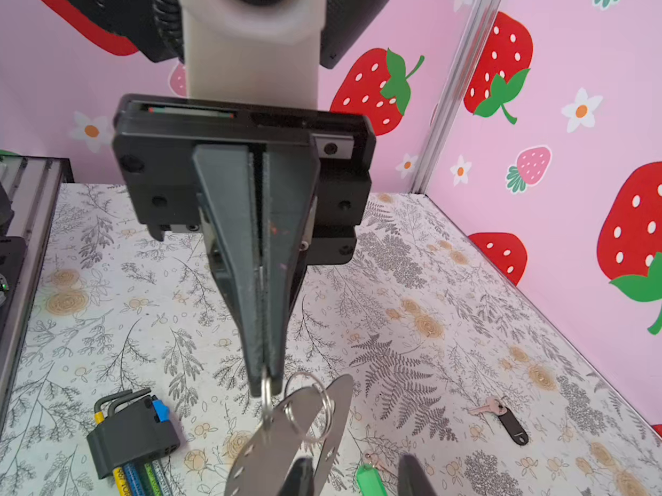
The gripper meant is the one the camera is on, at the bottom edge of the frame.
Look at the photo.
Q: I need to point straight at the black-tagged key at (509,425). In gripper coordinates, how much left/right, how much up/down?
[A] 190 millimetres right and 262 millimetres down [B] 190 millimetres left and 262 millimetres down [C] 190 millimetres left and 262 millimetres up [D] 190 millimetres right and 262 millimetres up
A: A
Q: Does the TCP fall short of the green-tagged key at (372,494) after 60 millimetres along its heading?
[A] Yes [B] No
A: A
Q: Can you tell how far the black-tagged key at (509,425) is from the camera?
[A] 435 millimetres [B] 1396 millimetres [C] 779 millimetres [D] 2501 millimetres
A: A
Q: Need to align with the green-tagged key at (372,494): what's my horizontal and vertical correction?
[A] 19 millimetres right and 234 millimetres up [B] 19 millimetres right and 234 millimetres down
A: B
